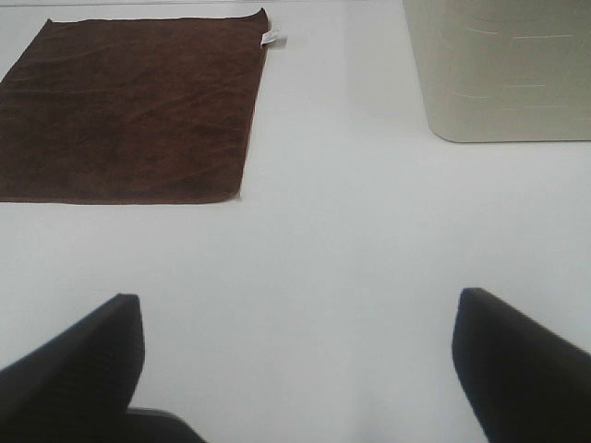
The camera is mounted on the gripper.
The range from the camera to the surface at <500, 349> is 9.7 cm.
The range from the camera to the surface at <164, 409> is 33.1 cm.
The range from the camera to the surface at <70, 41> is 60.6 cm.
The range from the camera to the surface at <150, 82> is 54.6 cm.
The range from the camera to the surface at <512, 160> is 45.1 cm.
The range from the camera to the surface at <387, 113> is 50.3 cm.
